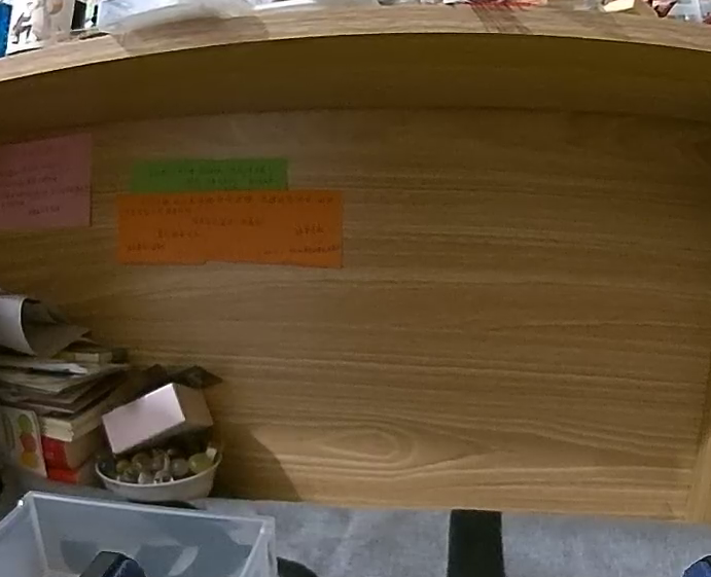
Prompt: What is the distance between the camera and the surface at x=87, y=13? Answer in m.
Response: 0.380 meters or so.

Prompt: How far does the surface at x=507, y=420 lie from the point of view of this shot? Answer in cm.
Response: Its depth is about 51.1 centimeters.

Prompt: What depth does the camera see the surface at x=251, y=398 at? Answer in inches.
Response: 21.4 inches from the camera.

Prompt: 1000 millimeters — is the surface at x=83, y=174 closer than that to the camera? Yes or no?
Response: yes

